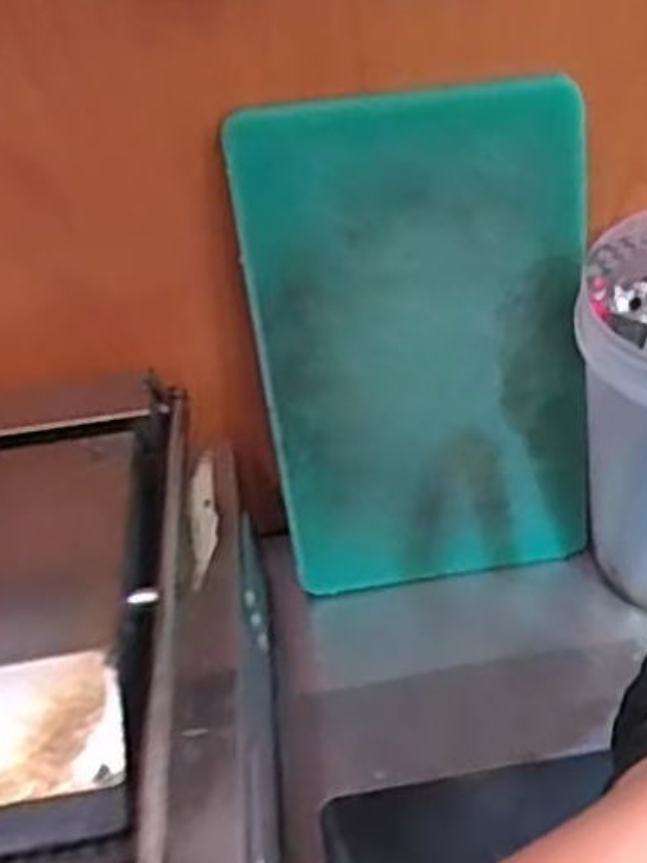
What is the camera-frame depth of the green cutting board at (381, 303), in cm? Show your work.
Edge pixels: (400, 92), (400, 583)
Physical size parallel to the image plane ~ 30.1 cm
Apparent size = 583 - 92 = 491 px
Focal length ~ 1100 px
Distance = focal length * physical size / apparent size = 1100 * 30.1 / 491 = 67.4 cm
